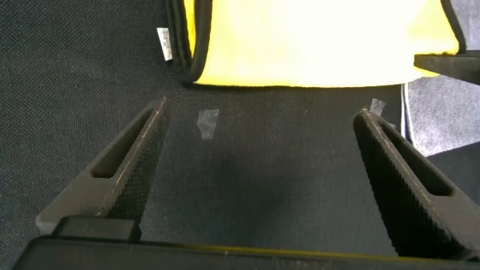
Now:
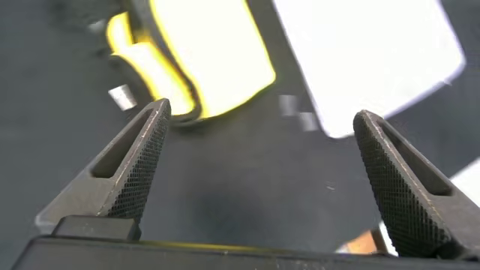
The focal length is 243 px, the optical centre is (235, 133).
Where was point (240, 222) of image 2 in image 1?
[299, 221]
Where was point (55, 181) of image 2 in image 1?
hidden
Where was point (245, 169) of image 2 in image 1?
[318, 168]
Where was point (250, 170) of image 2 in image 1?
[322, 170]
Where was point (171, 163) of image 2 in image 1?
[251, 143]
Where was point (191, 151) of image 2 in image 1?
[273, 135]
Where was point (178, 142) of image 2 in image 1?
[263, 122]
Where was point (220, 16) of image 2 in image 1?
out of view
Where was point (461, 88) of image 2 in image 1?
out of view
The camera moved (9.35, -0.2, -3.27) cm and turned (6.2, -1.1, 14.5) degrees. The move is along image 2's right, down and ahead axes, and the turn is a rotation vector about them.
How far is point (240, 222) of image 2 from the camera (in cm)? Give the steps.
Match in image 1: (299, 221)
Lens distortion: small
With the camera's turn undone = (299, 221) rotated by (-6.2, 1.1, -14.5) degrees = (331, 232)
Parallax in x = 331 - 240 = 91 px
Pixels from centre = 331 - 235 = 96 px
Depth = (focal length * move right - pixels from centre * move ahead) / parallax = (243 * 9.35 - 96 * (-3.27)) / 91 = (2272.05 - (-313.92)) / 91 = 2585.97 / 91 = 28.4 cm
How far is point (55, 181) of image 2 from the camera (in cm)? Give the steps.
Match in image 1: hidden, so can't triangulate
Depth by eye ~ 22.3 cm
